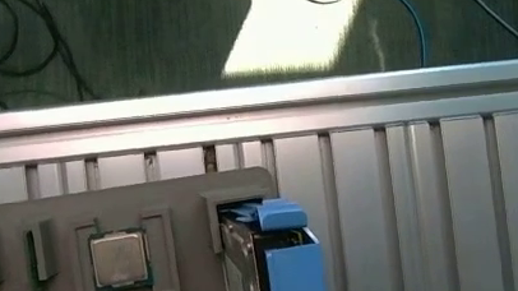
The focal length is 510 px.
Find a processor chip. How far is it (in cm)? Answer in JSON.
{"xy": [118, 252], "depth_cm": 31.9}
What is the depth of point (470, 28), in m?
1.221
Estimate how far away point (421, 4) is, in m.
1.218
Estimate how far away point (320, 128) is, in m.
0.349
